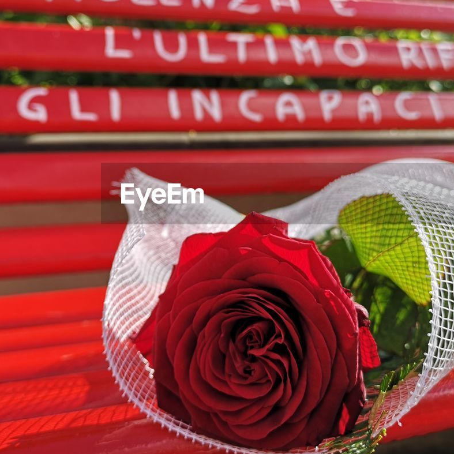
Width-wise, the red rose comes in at 8.0 cm.
